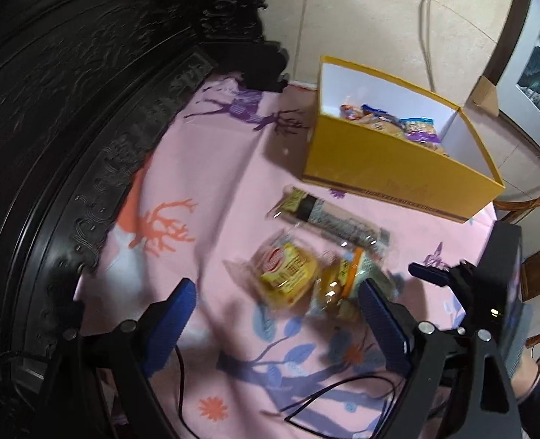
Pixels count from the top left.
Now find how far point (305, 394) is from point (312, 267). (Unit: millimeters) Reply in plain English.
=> Point (312, 267) and point (305, 394) sit about 145 mm from each other.
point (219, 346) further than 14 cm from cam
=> Yes
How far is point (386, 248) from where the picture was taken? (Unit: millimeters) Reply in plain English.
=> Point (386, 248) appears at a camera distance of 257 mm.
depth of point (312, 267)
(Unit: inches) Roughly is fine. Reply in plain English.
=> In camera coordinates, point (312, 267) has a depth of 9 in.
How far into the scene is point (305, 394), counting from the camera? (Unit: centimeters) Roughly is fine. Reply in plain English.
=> The range from the camera to point (305, 394) is 19 cm.
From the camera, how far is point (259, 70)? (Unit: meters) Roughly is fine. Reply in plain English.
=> The depth of point (259, 70) is 0.41 m.
